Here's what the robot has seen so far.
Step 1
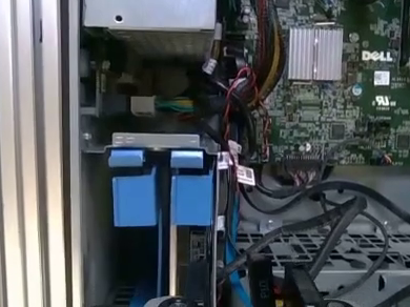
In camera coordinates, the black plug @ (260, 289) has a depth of 16.3 cm.
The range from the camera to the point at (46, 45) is 35.7 cm.
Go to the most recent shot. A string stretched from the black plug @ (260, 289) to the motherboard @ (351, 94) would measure 23.1 cm.
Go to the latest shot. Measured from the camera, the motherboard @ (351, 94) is 34.4 cm away.
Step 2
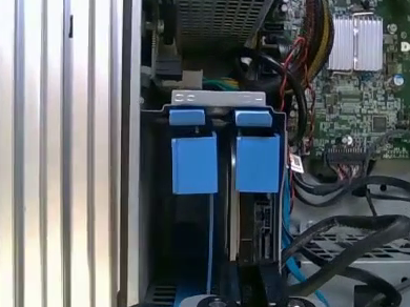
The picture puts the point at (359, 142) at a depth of 33.3 cm.
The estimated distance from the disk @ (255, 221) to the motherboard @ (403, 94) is 20.9 cm.
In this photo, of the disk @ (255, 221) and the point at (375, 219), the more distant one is the point at (375, 219).
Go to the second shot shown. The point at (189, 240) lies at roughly 33.6 cm from the camera.
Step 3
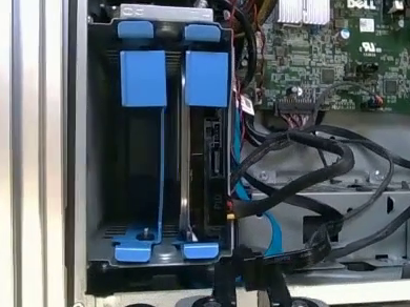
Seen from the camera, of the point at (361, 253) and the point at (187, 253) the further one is the point at (361, 253).
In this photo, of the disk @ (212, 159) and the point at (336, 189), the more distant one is the point at (336, 189).
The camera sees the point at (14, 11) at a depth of 33.7 cm.
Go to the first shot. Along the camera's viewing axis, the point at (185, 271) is 22.3 cm out.
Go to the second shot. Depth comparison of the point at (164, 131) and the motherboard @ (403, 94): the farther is the motherboard @ (403, 94).
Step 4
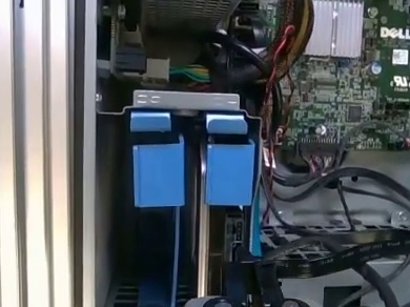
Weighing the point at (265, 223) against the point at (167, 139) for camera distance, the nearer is the point at (167, 139).
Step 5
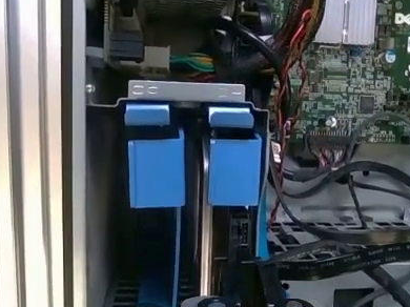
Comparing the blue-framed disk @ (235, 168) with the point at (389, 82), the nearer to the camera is the blue-framed disk @ (235, 168).
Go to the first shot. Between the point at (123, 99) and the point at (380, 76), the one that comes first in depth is the point at (123, 99).
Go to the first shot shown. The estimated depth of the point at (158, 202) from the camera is 22.1 cm.
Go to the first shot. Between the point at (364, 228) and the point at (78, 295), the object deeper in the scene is the point at (364, 228).
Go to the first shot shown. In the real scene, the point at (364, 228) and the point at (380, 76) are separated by 13.3 cm, point to point.
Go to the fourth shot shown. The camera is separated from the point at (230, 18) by 30.2 cm.
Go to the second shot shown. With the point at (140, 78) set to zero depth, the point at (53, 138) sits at 16.3 cm.
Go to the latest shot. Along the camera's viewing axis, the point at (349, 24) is 29.0 cm out.
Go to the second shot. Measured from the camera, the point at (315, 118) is 33.2 cm away.
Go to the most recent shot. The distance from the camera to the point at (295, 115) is 29.4 cm.
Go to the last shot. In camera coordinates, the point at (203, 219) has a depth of 16.9 cm.
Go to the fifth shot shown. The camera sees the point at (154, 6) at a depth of 24.4 cm.
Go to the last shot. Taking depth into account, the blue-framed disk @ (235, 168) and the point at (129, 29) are 7.5 cm apart.
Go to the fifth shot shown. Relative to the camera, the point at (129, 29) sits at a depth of 17.7 cm.
